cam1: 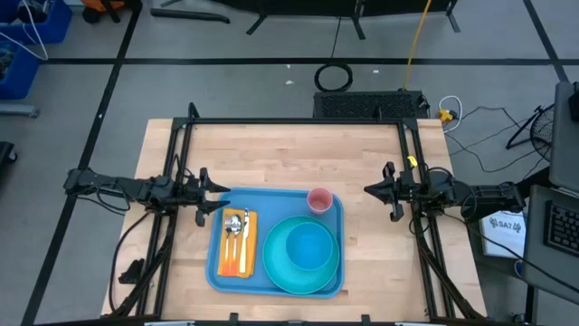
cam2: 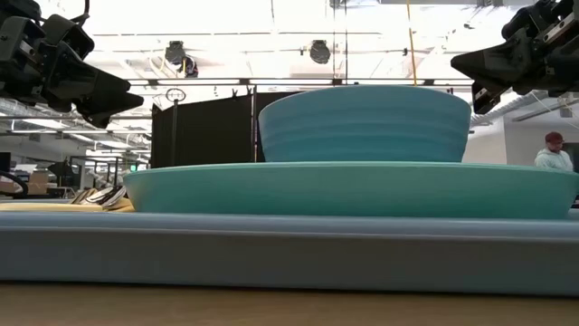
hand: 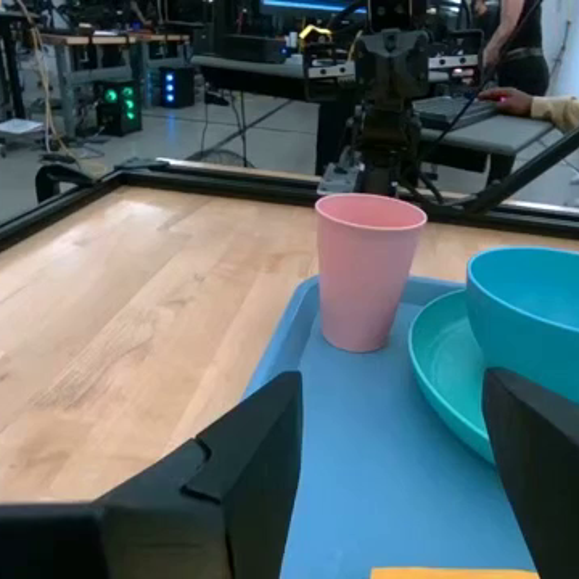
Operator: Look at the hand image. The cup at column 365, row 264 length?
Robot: Maybe 5 inches.
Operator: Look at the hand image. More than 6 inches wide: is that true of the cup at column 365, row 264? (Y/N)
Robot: N
